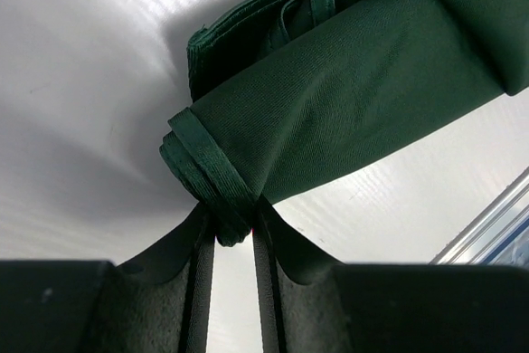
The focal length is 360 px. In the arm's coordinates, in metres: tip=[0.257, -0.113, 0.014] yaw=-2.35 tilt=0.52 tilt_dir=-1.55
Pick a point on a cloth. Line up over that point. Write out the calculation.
Cloth: pixel (379, 45)
Spot straight below the gripper: (232, 202)
Offset right in the picture ≈ 0.058 m
Offset up in the picture ≈ 0.061 m
Picture right, in the arm's axes = (cos(yaw), sin(yaw)) = (cos(-2.35), sin(-2.35)) = (-0.703, -0.711)
Picture up, in the arm's axes = (-sin(yaw), cos(yaw)) = (0.711, -0.703)
Move = offset right × picture right + offset up × picture up = 0.058 × (-0.703, -0.711) + 0.061 × (0.711, -0.703) = (0.003, -0.084) m
Target = tip + move = (0.257, -0.113) + (0.003, -0.084) = (0.260, -0.197) m
Distance to move = √(0.003² + (-0.084)²) = 0.084 m
Lined up before the move (within 0.02 m)? 0.084 ≥ 0.02, so no
